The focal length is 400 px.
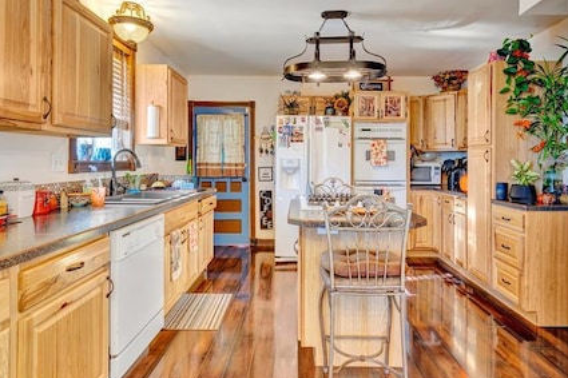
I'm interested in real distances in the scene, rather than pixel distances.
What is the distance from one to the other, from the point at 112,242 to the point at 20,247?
71cm

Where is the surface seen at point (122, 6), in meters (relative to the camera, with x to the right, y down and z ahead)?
(-1.26, -1.44, 3.12)

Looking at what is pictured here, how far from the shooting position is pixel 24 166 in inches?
98.2

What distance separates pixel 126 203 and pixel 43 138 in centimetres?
72

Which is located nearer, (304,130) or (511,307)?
(511,307)

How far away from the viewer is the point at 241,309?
3.52 m

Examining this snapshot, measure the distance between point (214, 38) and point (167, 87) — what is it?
0.71 meters

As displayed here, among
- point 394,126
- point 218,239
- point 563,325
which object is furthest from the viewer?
point 218,239

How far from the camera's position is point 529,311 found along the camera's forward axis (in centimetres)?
309

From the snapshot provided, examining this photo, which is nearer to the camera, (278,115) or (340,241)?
(340,241)

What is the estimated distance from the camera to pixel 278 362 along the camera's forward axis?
259cm

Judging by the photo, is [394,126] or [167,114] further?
[394,126]

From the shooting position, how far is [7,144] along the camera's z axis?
2.34 meters

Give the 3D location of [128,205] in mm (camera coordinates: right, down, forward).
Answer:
(-1121, 109, 2972)

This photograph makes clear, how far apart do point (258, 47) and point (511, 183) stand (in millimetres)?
2895

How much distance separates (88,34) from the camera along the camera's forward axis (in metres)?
2.56

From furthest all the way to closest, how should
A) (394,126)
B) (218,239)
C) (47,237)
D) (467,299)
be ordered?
(218,239) → (394,126) → (467,299) → (47,237)

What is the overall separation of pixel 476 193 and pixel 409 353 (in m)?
1.88

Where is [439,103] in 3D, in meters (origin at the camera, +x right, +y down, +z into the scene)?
(2.10, -1.16, 5.28)

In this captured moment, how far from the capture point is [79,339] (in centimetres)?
191

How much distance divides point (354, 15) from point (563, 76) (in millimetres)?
1769

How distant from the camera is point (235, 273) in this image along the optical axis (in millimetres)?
4690

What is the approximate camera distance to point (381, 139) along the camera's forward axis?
507cm
